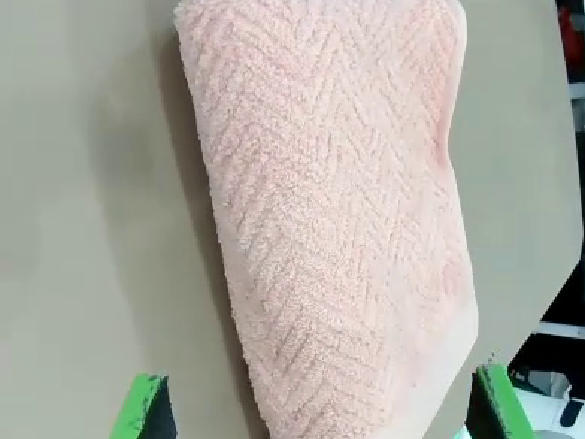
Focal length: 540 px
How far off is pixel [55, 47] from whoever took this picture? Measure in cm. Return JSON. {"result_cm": 21.1}
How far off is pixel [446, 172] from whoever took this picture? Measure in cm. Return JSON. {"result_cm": 34.1}
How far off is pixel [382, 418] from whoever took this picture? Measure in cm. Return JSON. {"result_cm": 26.0}
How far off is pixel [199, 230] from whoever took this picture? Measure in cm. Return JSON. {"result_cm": 26.9}
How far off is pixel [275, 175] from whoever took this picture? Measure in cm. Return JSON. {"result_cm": 22.5}
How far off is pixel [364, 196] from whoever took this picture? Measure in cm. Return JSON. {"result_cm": 26.2}
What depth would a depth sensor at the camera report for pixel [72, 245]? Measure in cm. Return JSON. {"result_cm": 22.1}
